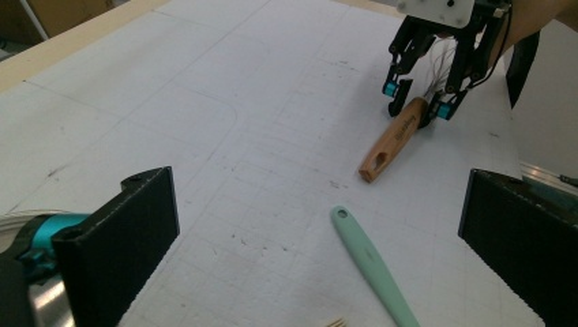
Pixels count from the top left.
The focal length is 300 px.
[request] Jaw opening for the wooden handle at (404,126)? Reply in plain English.
[reply] 22 millimetres, roughly.
[request] Guess how far the mint-green plastic spatula handle at (364,254) is from the lens. Reply in plain English.
[reply] Approximately 213 millimetres.
[request] distance from camera to the wooden handle at (404,126)? Reply in plain English.
[reply] Roughly 287 millimetres.
